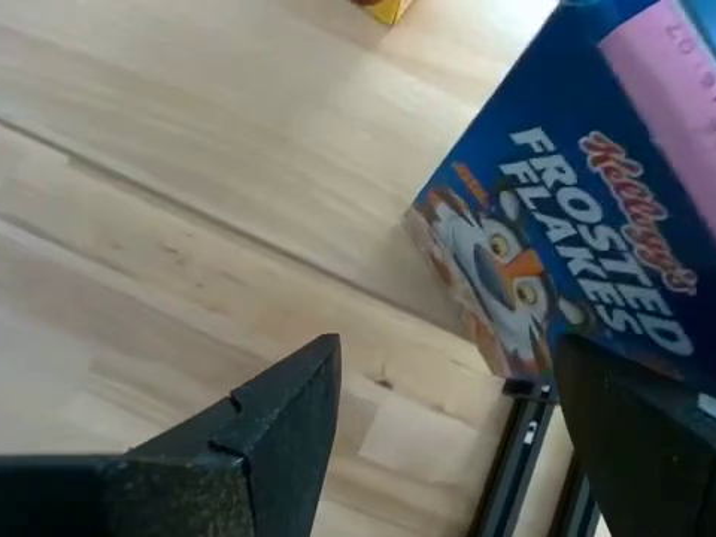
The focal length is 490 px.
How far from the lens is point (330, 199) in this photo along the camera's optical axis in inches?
7.35

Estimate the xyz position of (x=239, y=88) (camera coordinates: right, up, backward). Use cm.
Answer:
(-4.5, 6.9, -19.0)

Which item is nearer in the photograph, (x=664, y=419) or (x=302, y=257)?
(x=664, y=419)

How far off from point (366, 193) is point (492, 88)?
74mm

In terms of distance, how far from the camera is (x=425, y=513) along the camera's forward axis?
311mm

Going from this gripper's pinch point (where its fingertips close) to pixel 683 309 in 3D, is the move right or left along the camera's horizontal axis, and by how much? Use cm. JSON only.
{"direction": "right", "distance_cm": 3.2}

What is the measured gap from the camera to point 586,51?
7.0cm

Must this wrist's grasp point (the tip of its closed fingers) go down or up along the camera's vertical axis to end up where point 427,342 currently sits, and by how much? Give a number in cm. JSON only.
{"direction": "down", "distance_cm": 3.2}

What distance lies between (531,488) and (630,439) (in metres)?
0.278

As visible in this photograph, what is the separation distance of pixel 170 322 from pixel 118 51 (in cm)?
17.3

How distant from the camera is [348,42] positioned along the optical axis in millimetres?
199

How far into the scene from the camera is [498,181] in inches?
4.27

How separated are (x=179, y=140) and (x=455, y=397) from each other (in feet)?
0.779

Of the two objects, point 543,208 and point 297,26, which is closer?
point 543,208

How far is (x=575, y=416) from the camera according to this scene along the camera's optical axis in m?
0.090

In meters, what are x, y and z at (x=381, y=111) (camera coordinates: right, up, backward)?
(0.010, 0.063, -0.195)

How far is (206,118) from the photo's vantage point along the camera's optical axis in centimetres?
18.7

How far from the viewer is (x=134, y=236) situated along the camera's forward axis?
322 mm

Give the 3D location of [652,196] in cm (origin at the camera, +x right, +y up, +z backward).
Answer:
(4.7, 1.1, -7.2)

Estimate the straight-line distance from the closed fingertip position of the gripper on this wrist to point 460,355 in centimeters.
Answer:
23.5

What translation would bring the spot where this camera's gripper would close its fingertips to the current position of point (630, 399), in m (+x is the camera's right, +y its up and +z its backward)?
(0.020, -0.001, 0.037)

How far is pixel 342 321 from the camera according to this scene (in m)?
0.328

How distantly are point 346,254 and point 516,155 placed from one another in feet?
0.314

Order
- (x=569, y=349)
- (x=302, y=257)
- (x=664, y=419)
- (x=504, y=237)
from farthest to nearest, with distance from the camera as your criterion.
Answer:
(x=302, y=257) → (x=504, y=237) → (x=569, y=349) → (x=664, y=419)

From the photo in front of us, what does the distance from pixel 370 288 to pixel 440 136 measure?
0.070 metres

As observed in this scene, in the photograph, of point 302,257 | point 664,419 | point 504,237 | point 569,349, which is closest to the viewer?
point 664,419

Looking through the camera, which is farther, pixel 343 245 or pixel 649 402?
pixel 343 245
